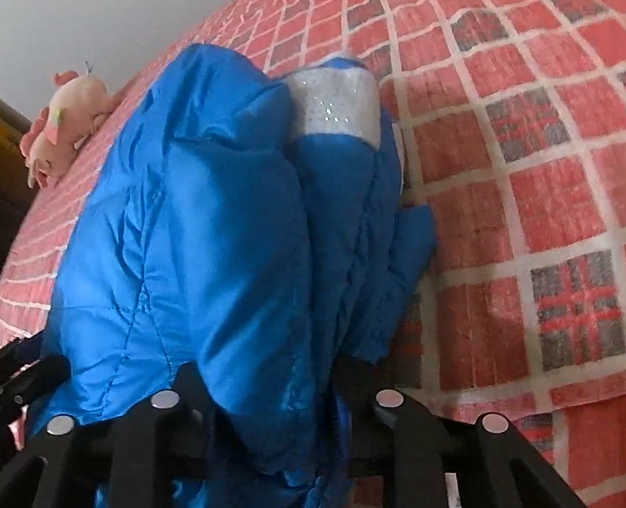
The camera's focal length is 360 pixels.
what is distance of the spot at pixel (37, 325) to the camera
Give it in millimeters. 396 millimeters
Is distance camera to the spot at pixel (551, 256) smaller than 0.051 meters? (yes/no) no
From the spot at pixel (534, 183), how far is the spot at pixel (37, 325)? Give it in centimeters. 58.5 centimeters
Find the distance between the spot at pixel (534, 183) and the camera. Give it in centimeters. 14.1 centimeters
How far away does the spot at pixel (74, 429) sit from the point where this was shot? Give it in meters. 0.059 meters
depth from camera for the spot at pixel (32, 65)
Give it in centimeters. 105.1 centimeters
